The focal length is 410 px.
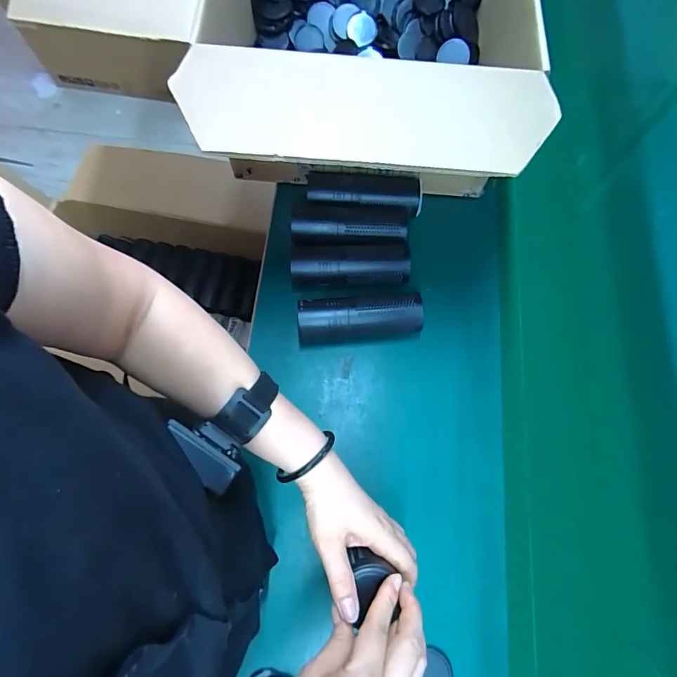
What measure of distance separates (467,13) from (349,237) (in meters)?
0.462

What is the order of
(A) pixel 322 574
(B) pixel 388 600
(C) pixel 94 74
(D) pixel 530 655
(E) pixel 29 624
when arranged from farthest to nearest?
1. (C) pixel 94 74
2. (D) pixel 530 655
3. (A) pixel 322 574
4. (B) pixel 388 600
5. (E) pixel 29 624

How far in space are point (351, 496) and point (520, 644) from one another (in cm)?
64.7

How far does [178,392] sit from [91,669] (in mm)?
195

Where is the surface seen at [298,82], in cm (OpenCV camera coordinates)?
(-4.7, -29.9, 48.1)

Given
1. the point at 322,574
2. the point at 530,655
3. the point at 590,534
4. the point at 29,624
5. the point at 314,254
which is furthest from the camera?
the point at 590,534

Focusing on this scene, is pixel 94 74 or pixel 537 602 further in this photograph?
pixel 94 74

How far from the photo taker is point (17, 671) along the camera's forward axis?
0.427ft

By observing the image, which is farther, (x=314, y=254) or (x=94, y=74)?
(x=94, y=74)

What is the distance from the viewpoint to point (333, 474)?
1.157 ft

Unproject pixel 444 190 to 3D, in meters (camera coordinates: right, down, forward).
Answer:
(0.167, -0.233, 0.649)

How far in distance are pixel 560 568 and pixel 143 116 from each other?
1.926 m

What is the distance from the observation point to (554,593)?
781 mm

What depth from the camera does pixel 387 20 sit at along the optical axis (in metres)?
0.694

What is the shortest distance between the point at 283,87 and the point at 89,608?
52.1cm

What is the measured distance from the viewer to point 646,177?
1.279 meters

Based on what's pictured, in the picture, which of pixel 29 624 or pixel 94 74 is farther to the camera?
pixel 94 74

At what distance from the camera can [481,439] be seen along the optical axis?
52.4 centimetres

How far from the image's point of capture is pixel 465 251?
63.0cm

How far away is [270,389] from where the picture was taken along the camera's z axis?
34.9 cm

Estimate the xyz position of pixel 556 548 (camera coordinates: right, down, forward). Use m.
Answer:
(0.440, 0.423, 0.830)

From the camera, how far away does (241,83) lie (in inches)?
19.02

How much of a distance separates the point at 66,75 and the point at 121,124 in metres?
0.295
